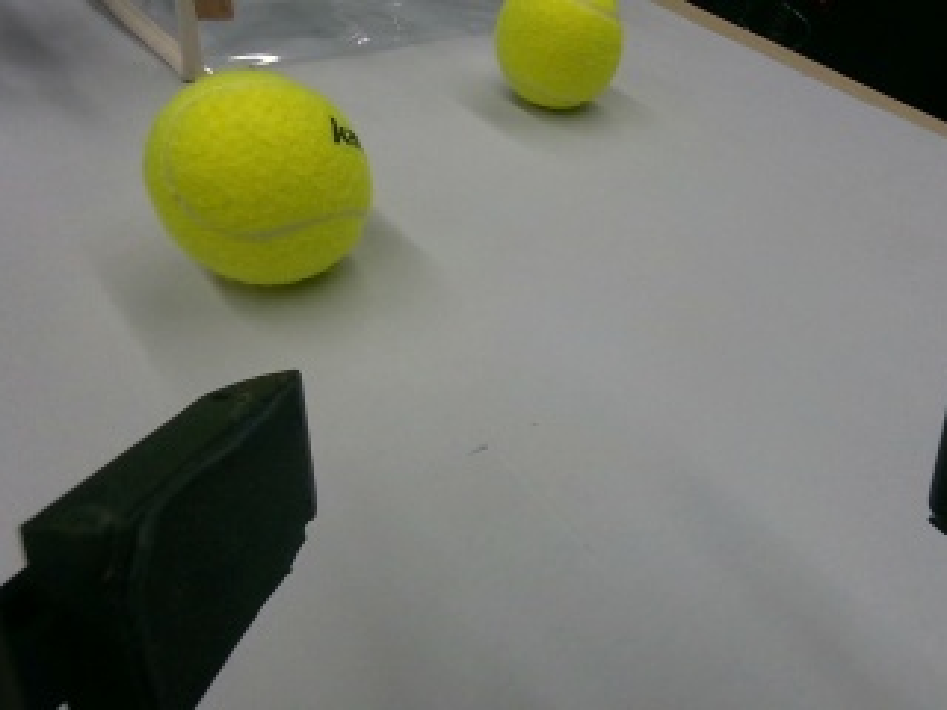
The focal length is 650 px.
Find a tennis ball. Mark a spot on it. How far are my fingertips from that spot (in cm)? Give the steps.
Where the fingertips would meet: at (618, 391), depth ≈ 11.2 cm
Tennis ball: at (255, 161), depth ≈ 17.9 cm
Ahead = object depth − fingertip depth = 17.9 − 11.2 = 6.7 cm
Right of the fingertips ≈ -9.6 cm
Down from the fingertips ≈ -6.0 cm
Straight-line distance = √(ahead² + right² + down²) = √(6.7² + (-9.6)² + (-6.0)²) = 13.2 cm
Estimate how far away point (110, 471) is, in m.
0.062
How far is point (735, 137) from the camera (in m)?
0.362
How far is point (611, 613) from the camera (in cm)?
16.0
